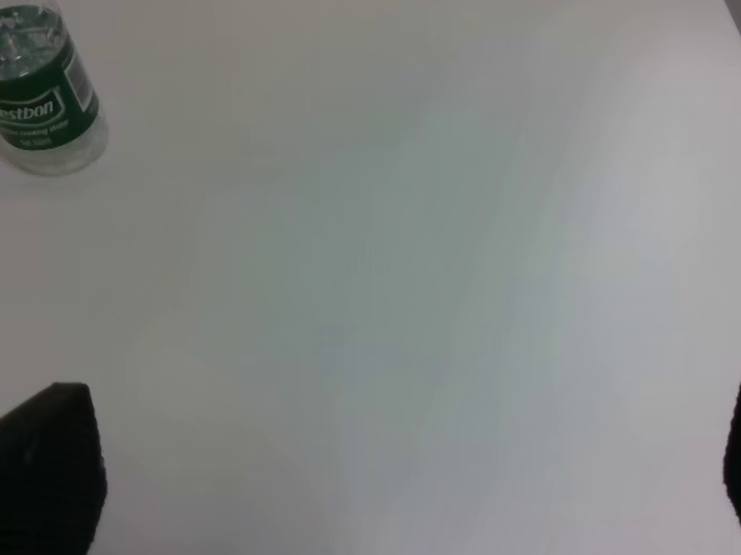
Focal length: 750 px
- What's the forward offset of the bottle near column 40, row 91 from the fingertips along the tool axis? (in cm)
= 24.7
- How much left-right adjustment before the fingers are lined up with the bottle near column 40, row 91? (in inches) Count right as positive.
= -6.5
